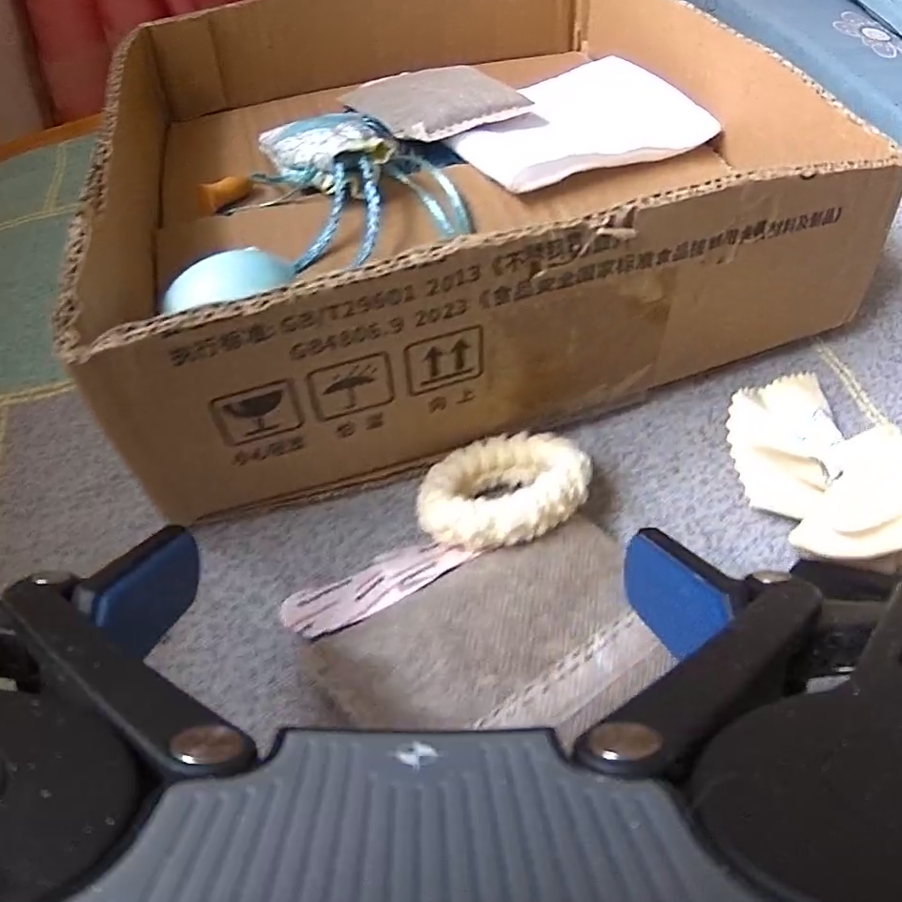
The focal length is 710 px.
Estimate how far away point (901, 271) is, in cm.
25.4
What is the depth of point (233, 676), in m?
0.169
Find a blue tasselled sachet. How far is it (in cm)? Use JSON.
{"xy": [329, 152], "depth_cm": 25.5}
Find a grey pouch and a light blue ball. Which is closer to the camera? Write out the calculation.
Grey pouch: pixel (443, 104), depth ≈ 29.1 cm
Light blue ball: pixel (224, 280), depth ≈ 18.4 cm
Depths: 18.4 < 29.1
Closer to the camera: light blue ball
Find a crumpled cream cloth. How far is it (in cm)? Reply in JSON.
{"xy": [853, 481], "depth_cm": 15.3}
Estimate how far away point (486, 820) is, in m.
0.050
